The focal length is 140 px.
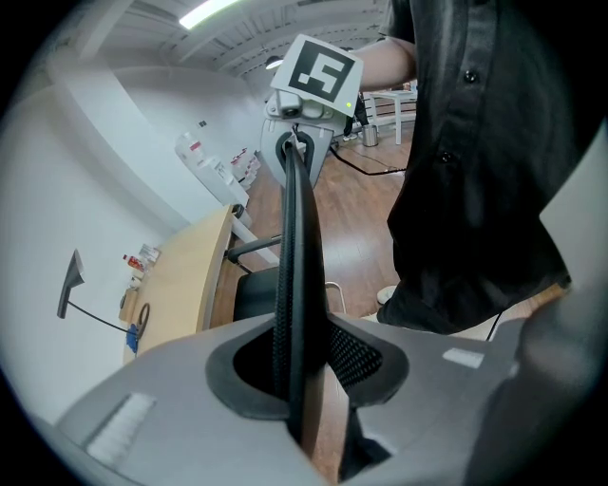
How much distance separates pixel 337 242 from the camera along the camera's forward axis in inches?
47.25

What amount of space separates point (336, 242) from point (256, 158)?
2872 millimetres

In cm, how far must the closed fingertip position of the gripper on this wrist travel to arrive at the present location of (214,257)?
51.6

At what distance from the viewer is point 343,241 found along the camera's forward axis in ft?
3.888

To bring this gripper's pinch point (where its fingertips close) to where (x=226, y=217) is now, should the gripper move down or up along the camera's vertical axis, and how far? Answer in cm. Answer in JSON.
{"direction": "up", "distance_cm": 16.6}

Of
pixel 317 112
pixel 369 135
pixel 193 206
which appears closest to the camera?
pixel 317 112

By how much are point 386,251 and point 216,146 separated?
3044 mm

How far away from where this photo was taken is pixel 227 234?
2.010 ft

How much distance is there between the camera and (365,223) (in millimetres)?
1199

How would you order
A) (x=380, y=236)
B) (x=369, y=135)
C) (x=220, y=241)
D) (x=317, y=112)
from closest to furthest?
(x=317, y=112) → (x=220, y=241) → (x=380, y=236) → (x=369, y=135)

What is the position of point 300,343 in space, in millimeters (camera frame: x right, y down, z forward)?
(-1, 53, 65)

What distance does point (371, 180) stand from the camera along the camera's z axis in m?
1.450

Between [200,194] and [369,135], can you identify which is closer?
[200,194]

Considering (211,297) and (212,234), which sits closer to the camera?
(211,297)

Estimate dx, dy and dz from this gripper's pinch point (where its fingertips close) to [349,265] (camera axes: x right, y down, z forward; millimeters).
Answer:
(348, 128, 946)

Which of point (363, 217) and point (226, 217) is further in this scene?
point (363, 217)

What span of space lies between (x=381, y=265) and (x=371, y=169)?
1270 millimetres

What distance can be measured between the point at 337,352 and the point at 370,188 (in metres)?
1.637

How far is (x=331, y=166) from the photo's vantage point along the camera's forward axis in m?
1.893

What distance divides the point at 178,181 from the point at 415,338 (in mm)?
1761

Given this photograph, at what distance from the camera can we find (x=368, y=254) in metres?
1.042

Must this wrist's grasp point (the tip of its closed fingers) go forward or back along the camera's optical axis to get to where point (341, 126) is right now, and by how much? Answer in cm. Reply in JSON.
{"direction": "forward", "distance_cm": 3.7}

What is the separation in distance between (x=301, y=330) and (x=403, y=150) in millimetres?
2478

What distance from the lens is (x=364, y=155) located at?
1.793 meters

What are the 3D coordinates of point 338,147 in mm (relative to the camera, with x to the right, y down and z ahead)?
(621, -1641, 2164)

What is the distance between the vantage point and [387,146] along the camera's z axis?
1.739 metres

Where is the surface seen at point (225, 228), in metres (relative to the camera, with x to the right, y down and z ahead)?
(-0.350, -0.062, 0.597)
